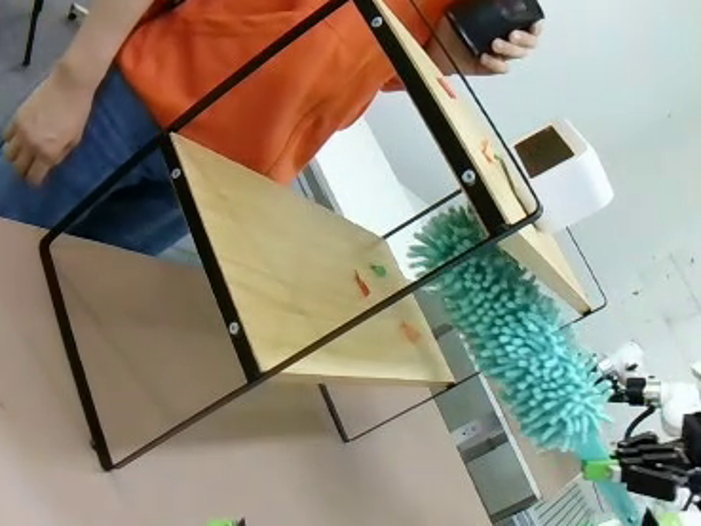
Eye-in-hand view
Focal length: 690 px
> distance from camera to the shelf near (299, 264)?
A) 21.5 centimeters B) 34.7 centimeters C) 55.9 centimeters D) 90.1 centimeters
C
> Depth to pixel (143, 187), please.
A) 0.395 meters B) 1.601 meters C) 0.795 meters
C
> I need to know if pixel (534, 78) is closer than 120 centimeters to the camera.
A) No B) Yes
A
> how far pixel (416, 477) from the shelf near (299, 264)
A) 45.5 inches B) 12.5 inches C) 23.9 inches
C
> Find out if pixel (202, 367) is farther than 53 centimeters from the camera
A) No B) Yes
B
